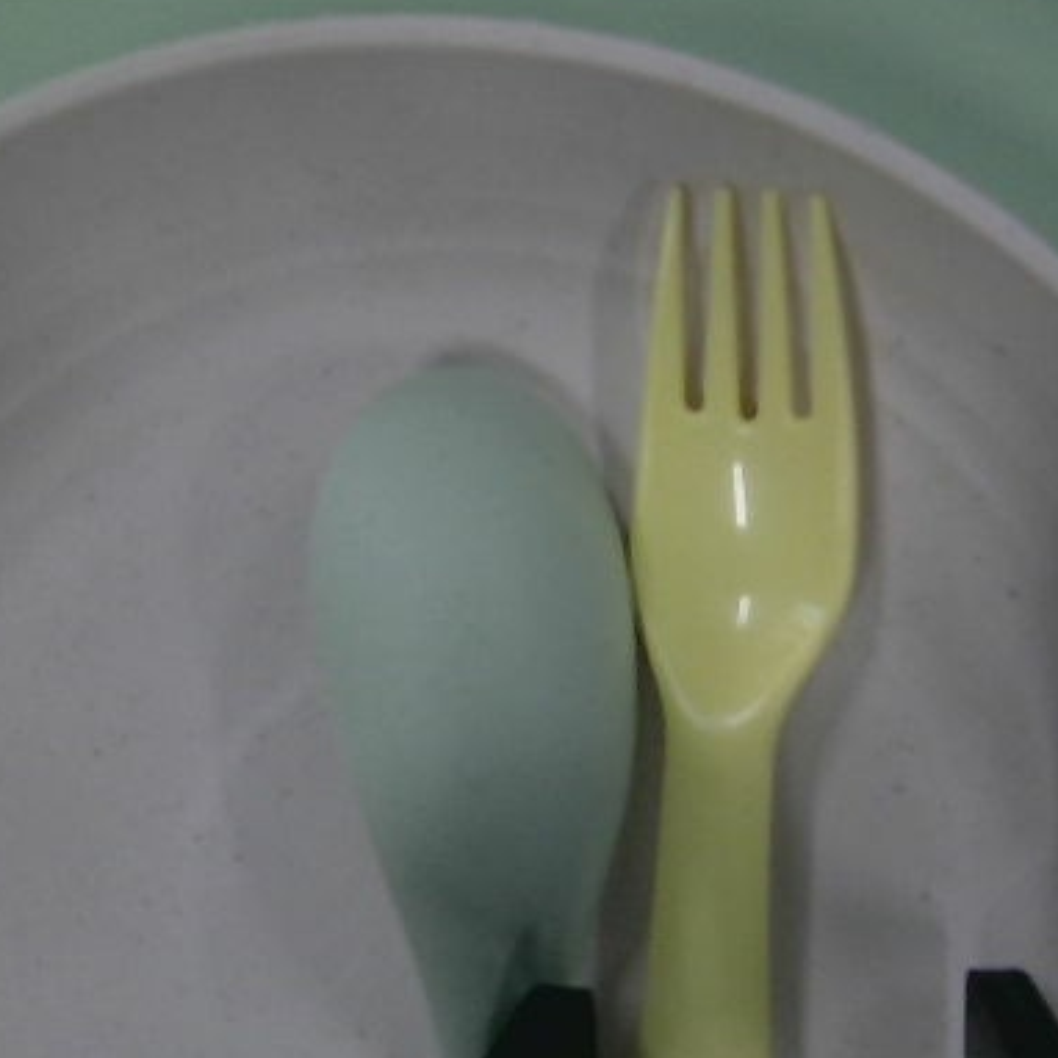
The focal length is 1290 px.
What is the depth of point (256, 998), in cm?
16.4
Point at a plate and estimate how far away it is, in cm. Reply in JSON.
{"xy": [120, 610], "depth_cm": 15.7}
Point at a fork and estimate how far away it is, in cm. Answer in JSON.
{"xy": [740, 552], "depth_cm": 14.8}
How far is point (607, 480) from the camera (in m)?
0.15
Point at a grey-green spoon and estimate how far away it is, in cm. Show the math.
Location: (472, 666)
Opposite edges: (438, 361), (522, 990)
Size in the image = sqrt((522 - 438)^2 + (990 - 361)^2) = 635 px
True size ≈ 7.5 cm
Distance = focal length * true size / size in the image = 1290 * 7.5 / 635 = 15.2 cm
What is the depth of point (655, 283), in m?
0.15
